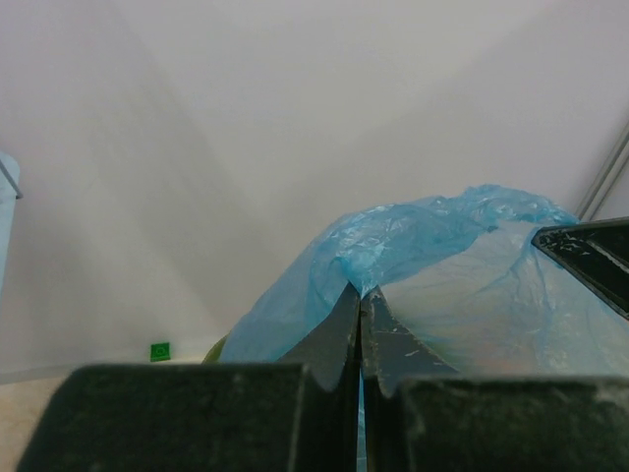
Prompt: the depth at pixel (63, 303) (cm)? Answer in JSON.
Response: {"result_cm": 68.7}

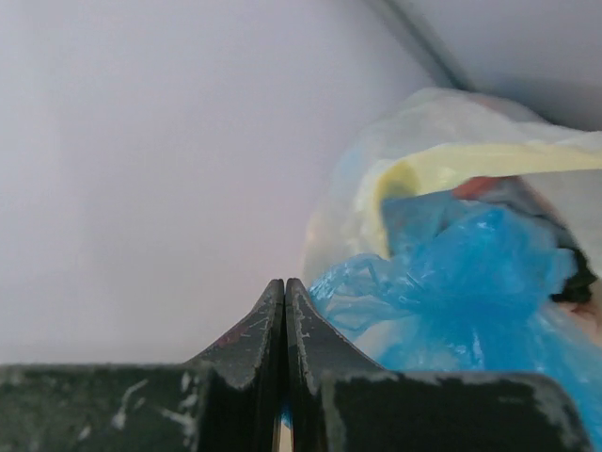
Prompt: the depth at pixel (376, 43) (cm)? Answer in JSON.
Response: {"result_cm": 57.7}

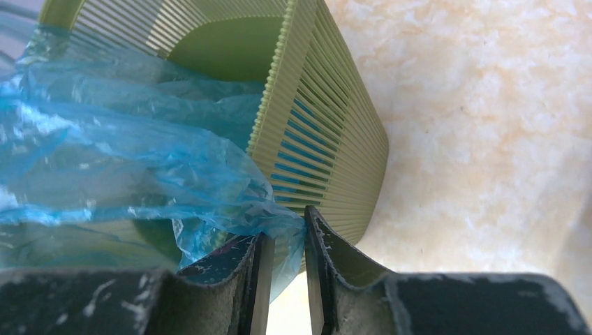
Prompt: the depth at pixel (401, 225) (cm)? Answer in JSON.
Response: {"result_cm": 37.1}

